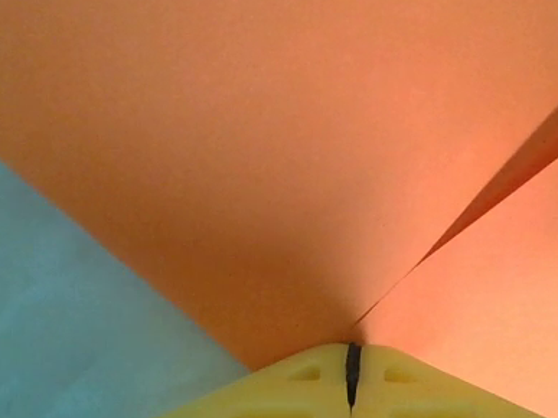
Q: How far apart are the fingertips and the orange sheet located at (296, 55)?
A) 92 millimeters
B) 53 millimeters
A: B
